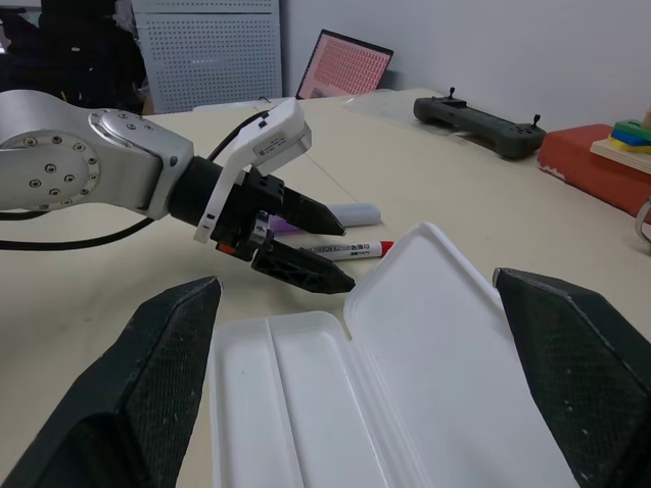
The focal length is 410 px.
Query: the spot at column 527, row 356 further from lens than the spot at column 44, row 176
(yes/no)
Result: No
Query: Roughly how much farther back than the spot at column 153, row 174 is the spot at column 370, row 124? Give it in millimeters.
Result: 439 millimetres
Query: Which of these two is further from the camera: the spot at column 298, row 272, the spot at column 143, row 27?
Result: The spot at column 143, row 27
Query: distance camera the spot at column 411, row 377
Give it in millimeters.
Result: 218 millimetres
